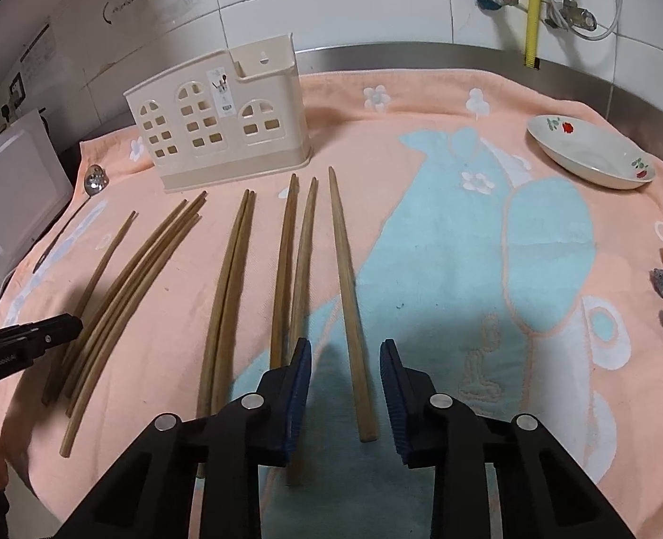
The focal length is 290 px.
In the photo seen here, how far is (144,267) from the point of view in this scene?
21.1 cm

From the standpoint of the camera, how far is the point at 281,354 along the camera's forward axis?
14.3 centimetres

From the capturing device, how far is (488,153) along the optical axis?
0.273 m

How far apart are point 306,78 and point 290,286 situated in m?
0.317

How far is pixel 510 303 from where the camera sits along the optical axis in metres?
0.142

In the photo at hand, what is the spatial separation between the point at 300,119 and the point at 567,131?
365 mm

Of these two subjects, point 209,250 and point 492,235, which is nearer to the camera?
point 492,235

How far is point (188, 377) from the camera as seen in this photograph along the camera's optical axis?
0.140m

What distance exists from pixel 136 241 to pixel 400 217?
256mm

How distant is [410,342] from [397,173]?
6.82 inches

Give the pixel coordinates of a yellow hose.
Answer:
(533,9)

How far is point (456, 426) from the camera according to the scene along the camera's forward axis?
6.2cm

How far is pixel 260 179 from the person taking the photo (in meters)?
0.289

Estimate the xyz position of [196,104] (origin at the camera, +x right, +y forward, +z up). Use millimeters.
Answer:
(-135, 233, 163)

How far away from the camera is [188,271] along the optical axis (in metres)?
0.203

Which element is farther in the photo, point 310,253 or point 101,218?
point 101,218

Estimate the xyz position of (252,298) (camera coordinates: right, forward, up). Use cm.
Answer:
(-4.9, 17.5, -1.8)

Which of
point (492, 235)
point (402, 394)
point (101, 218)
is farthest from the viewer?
point (101, 218)
